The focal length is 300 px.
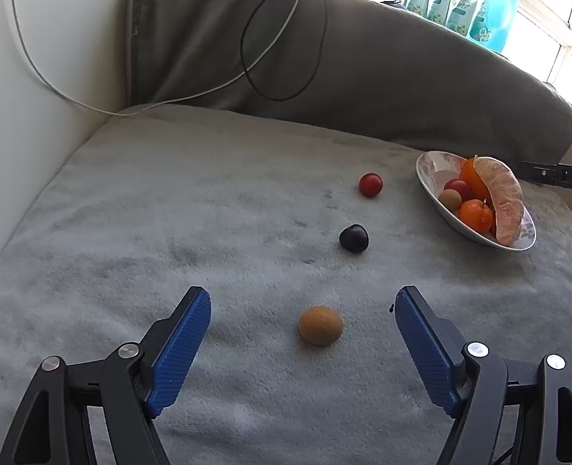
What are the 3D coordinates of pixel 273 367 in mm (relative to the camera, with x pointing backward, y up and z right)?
(-165, -81, -8)

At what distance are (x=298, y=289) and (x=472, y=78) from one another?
0.41 meters

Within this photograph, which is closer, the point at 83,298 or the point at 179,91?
the point at 83,298

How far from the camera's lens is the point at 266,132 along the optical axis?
1.171 feet

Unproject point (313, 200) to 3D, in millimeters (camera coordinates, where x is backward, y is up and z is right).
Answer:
(-284, 31, 27)

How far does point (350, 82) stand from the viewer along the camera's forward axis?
369 millimetres

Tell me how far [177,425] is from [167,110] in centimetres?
36.8

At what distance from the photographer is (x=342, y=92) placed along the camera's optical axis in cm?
38.1

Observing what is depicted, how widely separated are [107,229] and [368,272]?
215mm

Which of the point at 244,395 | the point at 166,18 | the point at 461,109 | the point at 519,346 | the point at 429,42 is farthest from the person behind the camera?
the point at 461,109

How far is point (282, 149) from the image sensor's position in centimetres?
33.6

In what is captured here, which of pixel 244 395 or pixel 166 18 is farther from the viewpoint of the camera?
pixel 166 18

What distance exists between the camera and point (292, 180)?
0.985ft

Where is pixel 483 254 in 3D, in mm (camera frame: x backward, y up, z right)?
(-269, -27, 211)

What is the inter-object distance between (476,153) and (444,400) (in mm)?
512

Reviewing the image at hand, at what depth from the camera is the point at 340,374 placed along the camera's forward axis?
16.7 centimetres

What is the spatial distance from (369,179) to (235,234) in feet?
0.50

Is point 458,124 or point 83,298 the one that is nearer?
point 83,298

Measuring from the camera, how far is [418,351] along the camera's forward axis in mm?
84

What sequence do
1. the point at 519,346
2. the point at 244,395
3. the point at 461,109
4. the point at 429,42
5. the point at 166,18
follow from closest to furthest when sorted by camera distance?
the point at 244,395 < the point at 519,346 < the point at 166,18 < the point at 429,42 < the point at 461,109

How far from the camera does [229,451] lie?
0.408 feet

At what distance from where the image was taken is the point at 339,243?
251mm

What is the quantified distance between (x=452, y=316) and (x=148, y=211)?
10.45 inches
